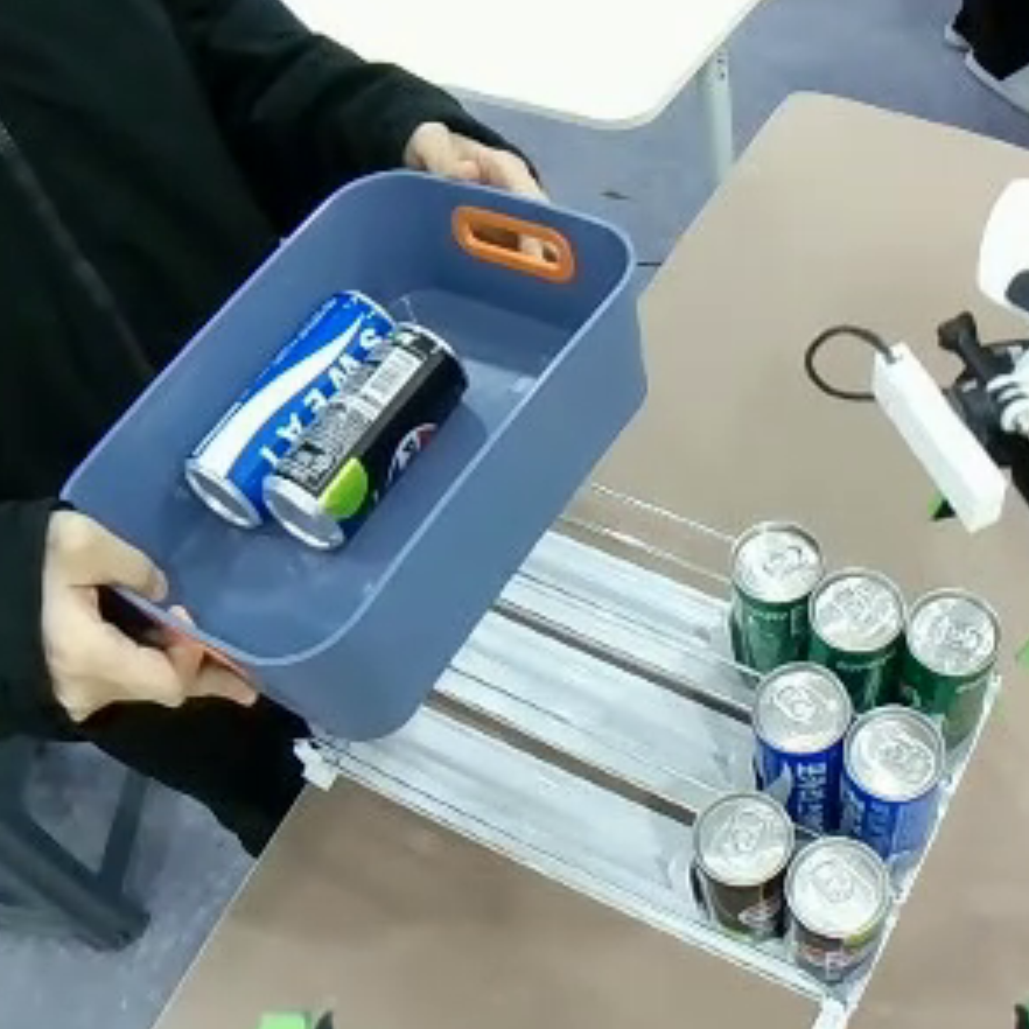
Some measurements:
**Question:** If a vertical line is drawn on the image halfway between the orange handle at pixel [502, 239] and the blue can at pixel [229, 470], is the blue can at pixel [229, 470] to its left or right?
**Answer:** left

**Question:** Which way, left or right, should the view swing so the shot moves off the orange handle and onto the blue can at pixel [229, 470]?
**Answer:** left

